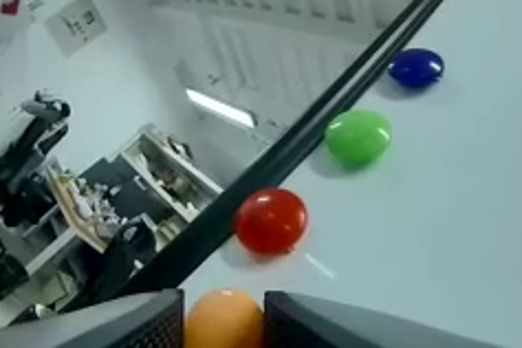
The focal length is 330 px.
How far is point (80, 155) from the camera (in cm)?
336.4
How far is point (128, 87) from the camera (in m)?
3.528
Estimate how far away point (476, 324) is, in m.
0.080
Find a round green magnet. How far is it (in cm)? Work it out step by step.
Position in the image: (357, 137)
Edges: (327, 138), (390, 138)
Span in the image = 390 - 327 = 63 px
Actual span ≈ 2.8 cm
Distance from the camera = focal length * actual span / span in the image = 330 * 2.8 / 63 = 14.7 cm
